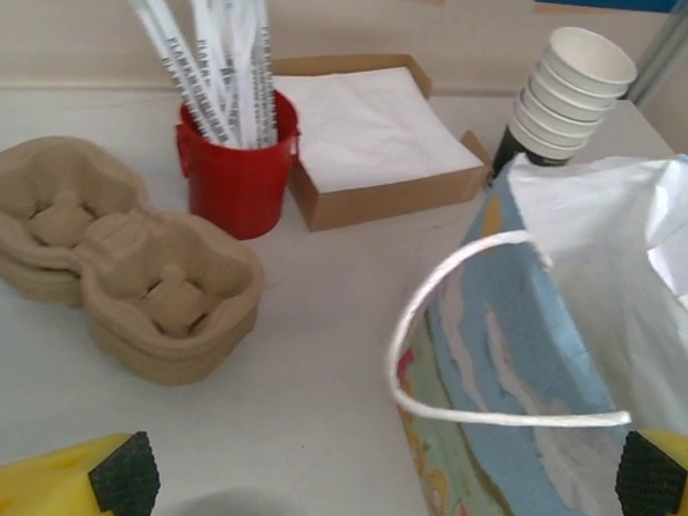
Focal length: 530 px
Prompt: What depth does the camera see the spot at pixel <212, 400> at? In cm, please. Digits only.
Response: 41.5

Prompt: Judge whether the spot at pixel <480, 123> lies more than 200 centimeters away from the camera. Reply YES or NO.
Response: NO.

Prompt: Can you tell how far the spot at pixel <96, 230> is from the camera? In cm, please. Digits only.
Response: 37.6

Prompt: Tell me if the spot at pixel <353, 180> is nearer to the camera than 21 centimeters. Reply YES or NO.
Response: NO.

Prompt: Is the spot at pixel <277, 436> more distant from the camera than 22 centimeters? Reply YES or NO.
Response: YES.

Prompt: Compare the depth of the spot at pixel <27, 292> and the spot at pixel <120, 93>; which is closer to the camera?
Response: spot at pixel <27, 292>

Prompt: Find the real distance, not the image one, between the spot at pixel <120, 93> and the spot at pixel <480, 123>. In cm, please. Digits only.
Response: 44.6

